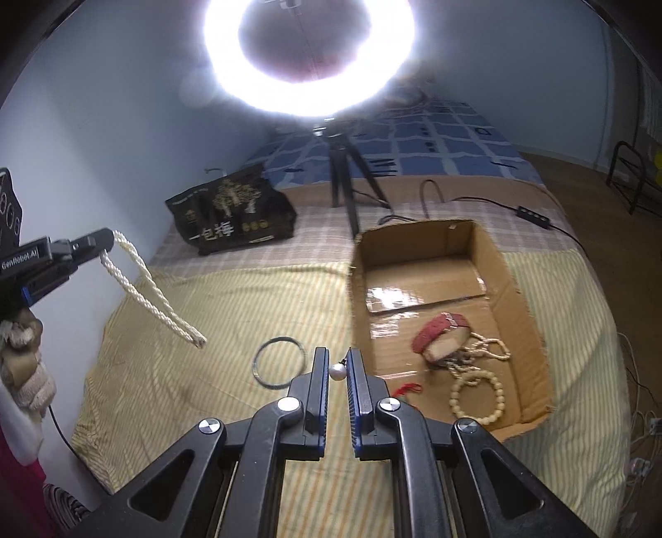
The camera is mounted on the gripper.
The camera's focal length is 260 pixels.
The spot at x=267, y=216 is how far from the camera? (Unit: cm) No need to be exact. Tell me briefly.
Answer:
Around 42 cm.
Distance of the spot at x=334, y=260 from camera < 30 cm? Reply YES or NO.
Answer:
NO
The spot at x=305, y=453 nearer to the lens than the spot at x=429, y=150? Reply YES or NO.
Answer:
YES
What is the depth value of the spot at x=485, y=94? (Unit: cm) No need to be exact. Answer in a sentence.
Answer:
The depth is 96 cm.
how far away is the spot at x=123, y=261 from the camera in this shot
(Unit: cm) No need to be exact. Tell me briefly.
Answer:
Looks like 48 cm.
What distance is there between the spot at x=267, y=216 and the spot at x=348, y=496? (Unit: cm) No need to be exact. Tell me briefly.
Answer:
~42 cm
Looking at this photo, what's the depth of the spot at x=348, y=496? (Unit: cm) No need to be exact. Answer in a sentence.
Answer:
That's 19 cm.
